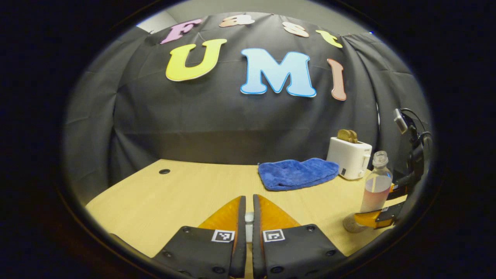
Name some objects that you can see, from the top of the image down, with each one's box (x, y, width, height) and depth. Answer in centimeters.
yellow letter U: [166, 39, 61, 42]; 44.9 cm
blue letter M: [241, 48, 75, 49]; 48.8 cm
blue towel: [258, 158, 81, 33]; 44.9 cm

